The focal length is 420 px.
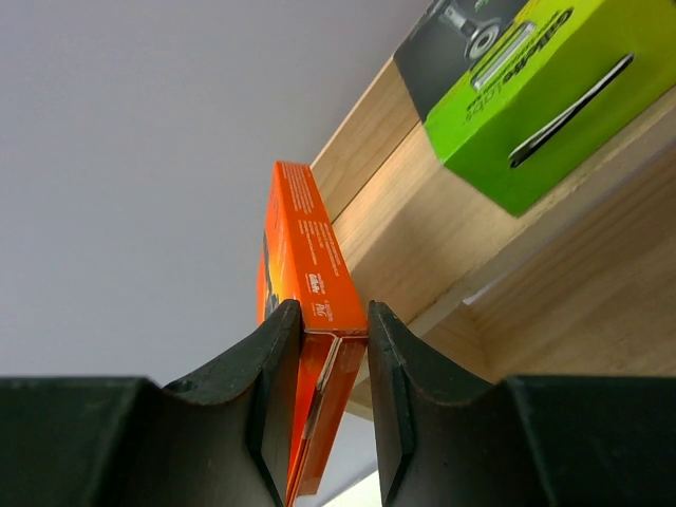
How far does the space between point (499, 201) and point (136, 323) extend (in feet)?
1.65

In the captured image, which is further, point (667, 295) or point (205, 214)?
point (205, 214)

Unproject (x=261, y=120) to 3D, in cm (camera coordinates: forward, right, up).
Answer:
(40.2, -7.2, 12.7)

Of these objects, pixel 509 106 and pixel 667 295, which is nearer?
pixel 509 106

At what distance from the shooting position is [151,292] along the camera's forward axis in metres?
0.52

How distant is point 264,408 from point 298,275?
9.1cm

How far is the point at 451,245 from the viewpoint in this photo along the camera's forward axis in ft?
0.80

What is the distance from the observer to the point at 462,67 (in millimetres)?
216

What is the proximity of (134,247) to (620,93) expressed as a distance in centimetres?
46.5

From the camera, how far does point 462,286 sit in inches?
8.92

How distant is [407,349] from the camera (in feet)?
0.32

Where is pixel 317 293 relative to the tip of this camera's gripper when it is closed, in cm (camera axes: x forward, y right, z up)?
(0.4, -0.4, 0.4)

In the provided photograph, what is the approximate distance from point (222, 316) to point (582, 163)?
1.517 feet

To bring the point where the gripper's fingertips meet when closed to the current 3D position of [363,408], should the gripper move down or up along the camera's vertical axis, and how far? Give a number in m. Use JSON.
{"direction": "down", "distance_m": 0.097}

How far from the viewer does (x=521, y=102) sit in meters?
0.17

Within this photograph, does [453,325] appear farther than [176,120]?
Yes

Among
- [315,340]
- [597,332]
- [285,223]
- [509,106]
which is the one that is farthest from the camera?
[597,332]

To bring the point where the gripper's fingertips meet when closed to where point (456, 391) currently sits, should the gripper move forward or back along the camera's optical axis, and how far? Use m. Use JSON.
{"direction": "back", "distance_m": 0.111}

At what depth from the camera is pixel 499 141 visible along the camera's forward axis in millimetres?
181

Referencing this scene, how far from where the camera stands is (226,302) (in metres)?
0.53

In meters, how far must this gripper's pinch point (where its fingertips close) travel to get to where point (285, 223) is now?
0.06

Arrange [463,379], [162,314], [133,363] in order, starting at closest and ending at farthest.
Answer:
[463,379], [162,314], [133,363]

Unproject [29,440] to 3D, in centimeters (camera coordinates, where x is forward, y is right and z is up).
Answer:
(3.1, -2.3, -1.4)

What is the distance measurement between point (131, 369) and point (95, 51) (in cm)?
43.8

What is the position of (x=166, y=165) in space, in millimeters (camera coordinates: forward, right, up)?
(415, -170, 87)

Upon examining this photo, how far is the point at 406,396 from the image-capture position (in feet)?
0.21

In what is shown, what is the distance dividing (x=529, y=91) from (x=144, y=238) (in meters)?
0.42
